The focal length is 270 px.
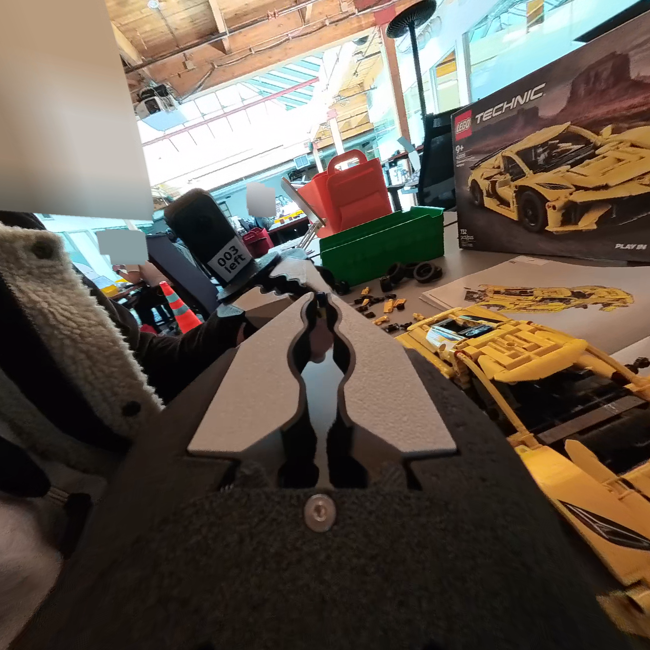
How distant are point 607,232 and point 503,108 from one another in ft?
0.82

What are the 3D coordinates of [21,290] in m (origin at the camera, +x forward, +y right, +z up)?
(0.193, -0.215, 0.024)

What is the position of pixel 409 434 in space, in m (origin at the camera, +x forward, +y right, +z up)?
(0.067, 0.021, -0.027)

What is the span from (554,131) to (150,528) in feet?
1.89

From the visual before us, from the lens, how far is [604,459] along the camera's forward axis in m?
0.15

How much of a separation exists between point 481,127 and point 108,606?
2.168ft

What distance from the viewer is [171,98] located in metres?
3.77

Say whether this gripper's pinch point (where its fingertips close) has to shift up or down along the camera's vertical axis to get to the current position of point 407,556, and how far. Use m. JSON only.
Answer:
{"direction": "down", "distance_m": 0.053}

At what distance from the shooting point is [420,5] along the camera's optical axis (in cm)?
213.7

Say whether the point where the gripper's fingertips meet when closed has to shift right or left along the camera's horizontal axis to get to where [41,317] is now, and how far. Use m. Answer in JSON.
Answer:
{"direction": "left", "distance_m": 0.206}

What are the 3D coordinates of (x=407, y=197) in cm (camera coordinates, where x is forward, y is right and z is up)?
(428.2, 130.0, 200.1)

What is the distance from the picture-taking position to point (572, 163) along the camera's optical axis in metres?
0.38

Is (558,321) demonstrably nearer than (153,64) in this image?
Yes

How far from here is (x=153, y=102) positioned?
3.70 m

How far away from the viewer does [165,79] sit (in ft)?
13.12

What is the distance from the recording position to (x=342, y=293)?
62.1cm

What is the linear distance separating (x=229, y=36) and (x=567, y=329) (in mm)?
5625

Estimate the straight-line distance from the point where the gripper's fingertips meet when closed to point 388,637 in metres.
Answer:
0.13

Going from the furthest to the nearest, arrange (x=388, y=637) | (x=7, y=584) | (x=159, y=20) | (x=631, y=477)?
(x=159, y=20)
(x=7, y=584)
(x=631, y=477)
(x=388, y=637)

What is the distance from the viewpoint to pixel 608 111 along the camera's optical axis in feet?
1.08

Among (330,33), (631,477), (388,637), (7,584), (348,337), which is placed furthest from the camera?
(330,33)

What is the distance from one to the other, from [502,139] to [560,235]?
0.608ft

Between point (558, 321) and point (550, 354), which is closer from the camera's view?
point (550, 354)

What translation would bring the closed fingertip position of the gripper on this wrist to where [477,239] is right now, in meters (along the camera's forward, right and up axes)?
(0.420, 0.321, 0.163)

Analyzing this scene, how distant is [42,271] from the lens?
206 millimetres

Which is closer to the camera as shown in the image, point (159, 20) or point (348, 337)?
point (348, 337)
